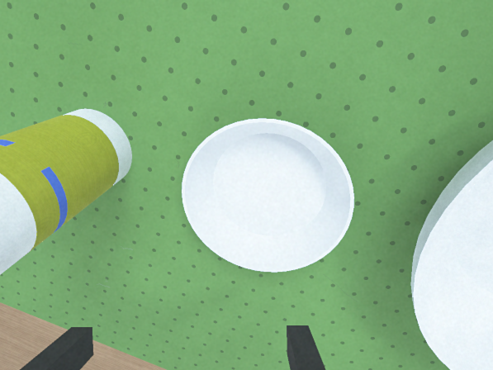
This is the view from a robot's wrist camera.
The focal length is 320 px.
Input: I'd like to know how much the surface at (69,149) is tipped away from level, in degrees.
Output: 90 deg
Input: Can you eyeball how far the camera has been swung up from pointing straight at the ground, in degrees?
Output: 27 deg
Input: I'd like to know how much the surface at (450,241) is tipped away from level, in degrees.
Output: 37 deg
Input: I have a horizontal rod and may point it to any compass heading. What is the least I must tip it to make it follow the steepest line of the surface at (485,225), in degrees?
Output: 0 deg
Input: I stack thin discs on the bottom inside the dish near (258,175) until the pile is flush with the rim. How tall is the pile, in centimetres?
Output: 2cm
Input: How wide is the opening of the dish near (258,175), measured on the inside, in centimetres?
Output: 8cm
